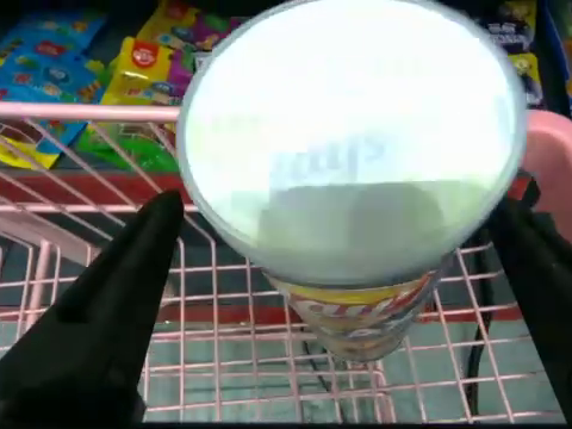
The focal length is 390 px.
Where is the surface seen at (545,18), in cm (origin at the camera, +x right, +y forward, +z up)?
(32.2, 45.8, 24.3)

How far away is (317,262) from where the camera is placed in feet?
0.211

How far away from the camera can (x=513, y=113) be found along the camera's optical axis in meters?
0.065

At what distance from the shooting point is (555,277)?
8.3cm

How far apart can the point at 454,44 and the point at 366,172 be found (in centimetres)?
3.2

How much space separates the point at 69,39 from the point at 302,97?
549mm

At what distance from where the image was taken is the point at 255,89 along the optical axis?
7.5 cm

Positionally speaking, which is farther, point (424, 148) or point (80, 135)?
point (80, 135)

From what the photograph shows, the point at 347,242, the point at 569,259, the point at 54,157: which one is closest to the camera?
the point at 347,242

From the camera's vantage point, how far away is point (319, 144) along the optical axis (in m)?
0.069

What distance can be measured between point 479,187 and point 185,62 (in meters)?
0.479

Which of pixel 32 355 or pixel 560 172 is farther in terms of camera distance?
pixel 560 172

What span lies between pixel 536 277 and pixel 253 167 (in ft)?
0.245

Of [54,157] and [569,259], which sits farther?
[54,157]

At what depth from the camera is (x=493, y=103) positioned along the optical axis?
6.6 cm

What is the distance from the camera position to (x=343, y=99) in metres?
0.071

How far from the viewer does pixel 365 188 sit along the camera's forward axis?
6.5 cm

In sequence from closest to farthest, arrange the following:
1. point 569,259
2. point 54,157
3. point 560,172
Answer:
point 569,259 < point 560,172 < point 54,157

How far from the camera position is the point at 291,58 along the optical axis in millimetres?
76

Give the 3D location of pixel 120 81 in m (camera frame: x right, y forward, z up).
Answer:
(-0.192, 0.467, 0.156)

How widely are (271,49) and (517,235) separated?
0.078 meters

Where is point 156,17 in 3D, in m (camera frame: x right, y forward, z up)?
(-0.166, 0.513, 0.256)

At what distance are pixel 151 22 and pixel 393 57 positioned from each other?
1.715 ft
